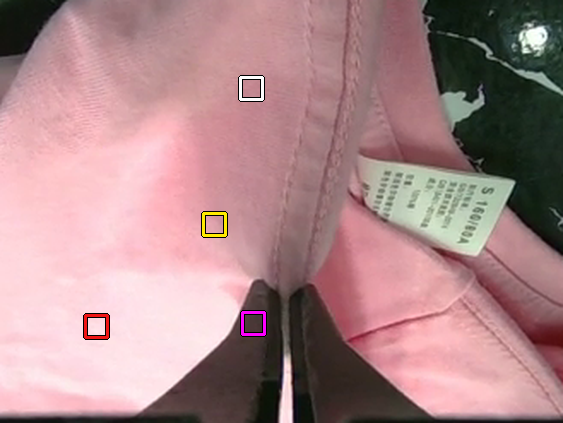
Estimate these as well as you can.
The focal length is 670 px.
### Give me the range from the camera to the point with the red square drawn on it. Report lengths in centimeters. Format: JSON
{"result_cm": 23.3}

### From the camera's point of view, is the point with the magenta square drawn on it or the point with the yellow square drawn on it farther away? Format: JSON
{"result": "point with the yellow square drawn on it"}

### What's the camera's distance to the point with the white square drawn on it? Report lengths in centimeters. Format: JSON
{"result_cm": 13.8}

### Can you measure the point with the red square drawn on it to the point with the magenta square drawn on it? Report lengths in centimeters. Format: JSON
{"result_cm": 13.3}

